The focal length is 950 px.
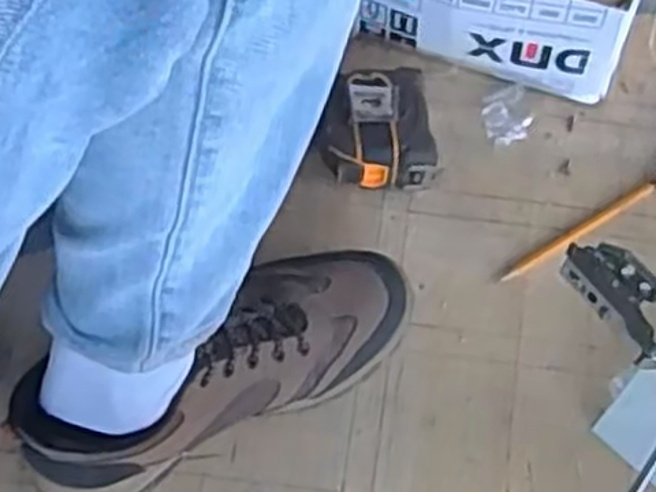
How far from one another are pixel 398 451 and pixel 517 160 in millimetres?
235

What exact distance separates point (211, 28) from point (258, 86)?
0.032m

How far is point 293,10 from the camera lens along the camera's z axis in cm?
33.5

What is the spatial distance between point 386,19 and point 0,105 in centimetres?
45.3

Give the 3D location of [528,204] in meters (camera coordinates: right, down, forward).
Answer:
(0.144, -0.029, 0.682)

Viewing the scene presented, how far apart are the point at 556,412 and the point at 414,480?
0.105 metres

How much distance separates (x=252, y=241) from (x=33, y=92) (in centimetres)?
16.4

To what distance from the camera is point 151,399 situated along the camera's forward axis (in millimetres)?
509

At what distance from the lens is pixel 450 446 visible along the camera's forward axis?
60.4 centimetres

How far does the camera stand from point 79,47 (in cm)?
30.8

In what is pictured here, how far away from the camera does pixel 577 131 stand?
711 mm

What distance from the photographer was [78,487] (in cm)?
55.6

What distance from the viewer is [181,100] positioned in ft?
1.163

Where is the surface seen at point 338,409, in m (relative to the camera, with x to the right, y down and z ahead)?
(0.007, 0.107, 0.616)

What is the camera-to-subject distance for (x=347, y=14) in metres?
0.377

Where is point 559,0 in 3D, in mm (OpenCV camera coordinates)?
(152, -158, 634)

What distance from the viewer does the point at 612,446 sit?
0.592 m
